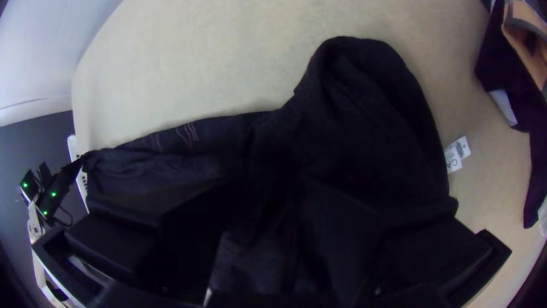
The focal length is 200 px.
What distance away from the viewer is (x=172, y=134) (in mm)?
148

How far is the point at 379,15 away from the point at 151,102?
9.01 inches

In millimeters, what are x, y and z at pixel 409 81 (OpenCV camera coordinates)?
(73, -27, 85)

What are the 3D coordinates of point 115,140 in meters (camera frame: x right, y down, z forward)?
(-0.262, 0.016, 0.246)

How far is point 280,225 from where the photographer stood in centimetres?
11.0

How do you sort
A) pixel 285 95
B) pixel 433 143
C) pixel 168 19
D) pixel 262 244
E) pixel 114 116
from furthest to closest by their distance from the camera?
pixel 114 116
pixel 168 19
pixel 285 95
pixel 262 244
pixel 433 143

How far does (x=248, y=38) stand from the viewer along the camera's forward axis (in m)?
0.134

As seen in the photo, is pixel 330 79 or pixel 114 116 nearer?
pixel 330 79

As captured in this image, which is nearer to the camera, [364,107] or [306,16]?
[364,107]

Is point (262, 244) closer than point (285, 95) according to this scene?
Yes

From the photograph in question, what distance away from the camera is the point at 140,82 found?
19.2 centimetres

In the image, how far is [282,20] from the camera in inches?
4.80

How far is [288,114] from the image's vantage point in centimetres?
10.7

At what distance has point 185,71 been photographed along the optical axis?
0.529 ft

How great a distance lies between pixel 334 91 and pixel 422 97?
0.173ft

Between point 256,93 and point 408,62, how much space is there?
0.106m

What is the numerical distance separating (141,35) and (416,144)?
0.949 feet

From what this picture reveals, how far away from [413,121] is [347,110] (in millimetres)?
38

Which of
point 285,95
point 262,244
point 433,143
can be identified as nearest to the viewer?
point 433,143

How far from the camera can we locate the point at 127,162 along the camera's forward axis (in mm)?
179

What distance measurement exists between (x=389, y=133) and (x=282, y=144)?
2.32 inches

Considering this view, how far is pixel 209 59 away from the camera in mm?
149

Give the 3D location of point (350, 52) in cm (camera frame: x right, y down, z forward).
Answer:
(4.0, -4.1, 9.2)
